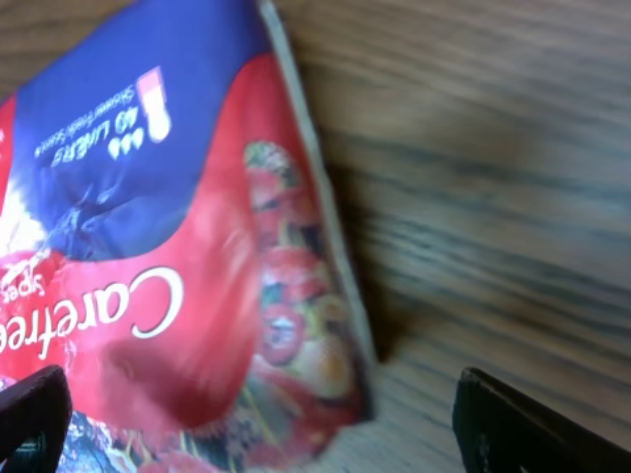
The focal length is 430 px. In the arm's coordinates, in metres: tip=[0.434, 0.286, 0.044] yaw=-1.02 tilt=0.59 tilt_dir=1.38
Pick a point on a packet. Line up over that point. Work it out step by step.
Packet: pixel (150, 268)
Spot straight below the gripper: (258, 391)
Error right in the picture ≈ -0.023 m
Error up in the picture ≈ 0.027 m
Picture right, in the arm's axes = (cos(yaw), sin(yaw)) = (cos(-1.02), sin(-1.02)) = (0.523, -0.852)
Picture up, in the arm's axes = (-sin(yaw), cos(yaw)) = (0.852, 0.523)
Move = error right × picture right + error up × picture up = -0.023 × (0.523, -0.852) + 0.027 × (0.852, 0.523) = (0.011, 0.034) m
New position = tip + move = (0.434, 0.286) + (0.011, 0.034) = (0.445, 0.320) m
Length of the move = √(0.011² + 0.034²) = 0.036 m
Lined up to begin with (within 0.02 m)? 0.036 ≥ 0.02, so no
